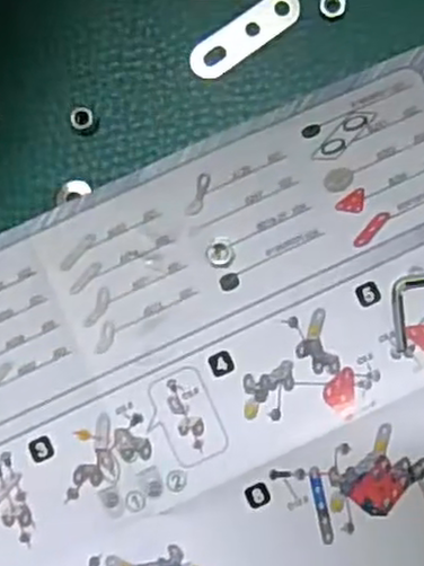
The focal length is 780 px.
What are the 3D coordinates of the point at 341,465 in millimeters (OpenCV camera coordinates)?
(34, 48, 208)

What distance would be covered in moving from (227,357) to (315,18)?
0.316 feet

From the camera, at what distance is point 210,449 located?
212mm

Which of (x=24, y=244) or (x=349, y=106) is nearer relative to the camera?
(x=349, y=106)

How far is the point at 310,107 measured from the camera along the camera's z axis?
198 mm

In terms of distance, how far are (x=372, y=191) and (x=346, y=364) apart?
0.047 m

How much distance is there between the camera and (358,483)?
20.8 cm

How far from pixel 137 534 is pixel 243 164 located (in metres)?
0.100

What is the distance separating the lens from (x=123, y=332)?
21.4 cm

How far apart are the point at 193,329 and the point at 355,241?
0.050 meters

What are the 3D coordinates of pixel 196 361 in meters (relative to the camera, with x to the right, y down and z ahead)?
(-0.004, 0.021, 0.213)

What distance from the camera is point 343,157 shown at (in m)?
0.203

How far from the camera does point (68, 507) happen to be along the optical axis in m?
0.216

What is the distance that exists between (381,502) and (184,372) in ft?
0.204

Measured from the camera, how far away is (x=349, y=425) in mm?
208

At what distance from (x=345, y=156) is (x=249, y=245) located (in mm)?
35

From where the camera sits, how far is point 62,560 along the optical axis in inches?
8.49

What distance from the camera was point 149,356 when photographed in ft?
0.703

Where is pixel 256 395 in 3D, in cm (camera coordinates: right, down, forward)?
(1.2, 3.0, 21.1)
